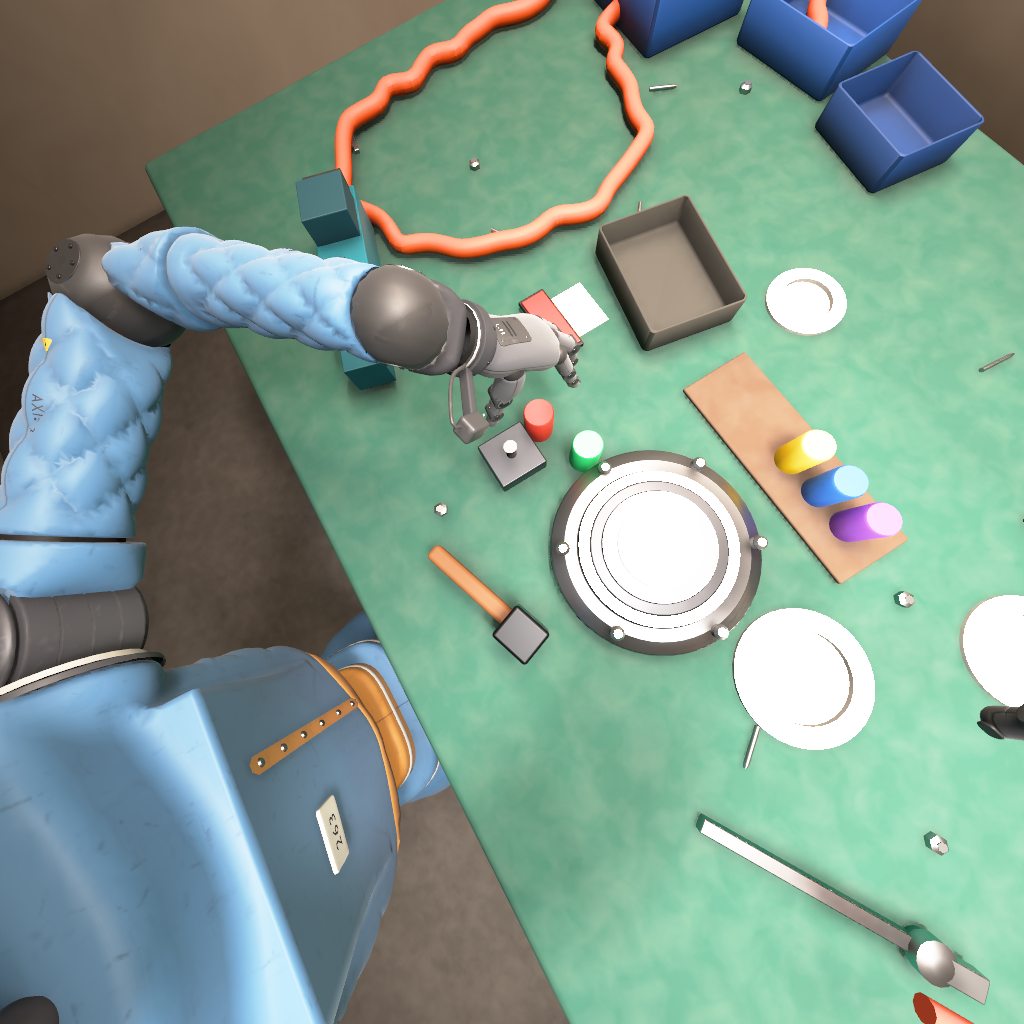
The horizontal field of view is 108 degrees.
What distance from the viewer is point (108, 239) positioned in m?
0.324

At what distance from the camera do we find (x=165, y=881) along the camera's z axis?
255mm

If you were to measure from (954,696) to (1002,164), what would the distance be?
2.933 ft

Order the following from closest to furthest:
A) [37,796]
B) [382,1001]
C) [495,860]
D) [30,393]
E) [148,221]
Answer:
1. [37,796]
2. [30,393]
3. [495,860]
4. [382,1001]
5. [148,221]

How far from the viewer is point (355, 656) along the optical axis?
81.4cm

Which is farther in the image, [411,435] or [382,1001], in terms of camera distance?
[382,1001]

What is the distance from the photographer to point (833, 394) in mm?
578

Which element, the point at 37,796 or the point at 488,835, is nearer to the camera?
the point at 37,796

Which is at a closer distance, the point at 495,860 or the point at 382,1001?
the point at 495,860

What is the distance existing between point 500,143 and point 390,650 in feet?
3.152

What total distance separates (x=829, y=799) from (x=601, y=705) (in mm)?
304

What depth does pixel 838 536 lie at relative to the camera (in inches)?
20.57

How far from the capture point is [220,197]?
0.749 m

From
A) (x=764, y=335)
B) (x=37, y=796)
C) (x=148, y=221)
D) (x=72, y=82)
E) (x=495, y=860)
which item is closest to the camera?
(x=37, y=796)

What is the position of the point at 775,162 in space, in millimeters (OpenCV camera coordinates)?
(479, -635, 669)

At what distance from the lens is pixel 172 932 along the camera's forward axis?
24.3 cm

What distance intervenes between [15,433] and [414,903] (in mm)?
1503

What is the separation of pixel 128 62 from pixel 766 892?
9.500ft

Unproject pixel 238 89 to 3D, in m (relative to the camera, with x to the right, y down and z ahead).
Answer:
(-1.152, -1.780, 1.551)

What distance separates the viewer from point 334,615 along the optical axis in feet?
4.295

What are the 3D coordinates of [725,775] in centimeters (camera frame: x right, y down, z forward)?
(28.3, 35.0, 48.9)

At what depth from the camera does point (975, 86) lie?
1380 millimetres

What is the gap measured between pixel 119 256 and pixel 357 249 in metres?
0.374
